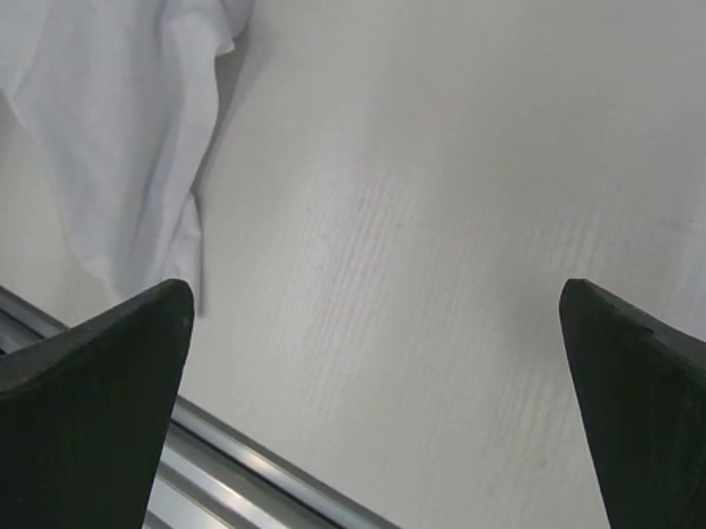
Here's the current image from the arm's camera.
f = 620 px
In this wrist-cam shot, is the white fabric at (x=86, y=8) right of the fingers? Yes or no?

no

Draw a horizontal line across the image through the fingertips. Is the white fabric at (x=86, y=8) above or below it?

above

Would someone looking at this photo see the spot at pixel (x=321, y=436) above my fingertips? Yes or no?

no

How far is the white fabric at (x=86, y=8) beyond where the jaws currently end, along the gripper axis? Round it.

9 inches

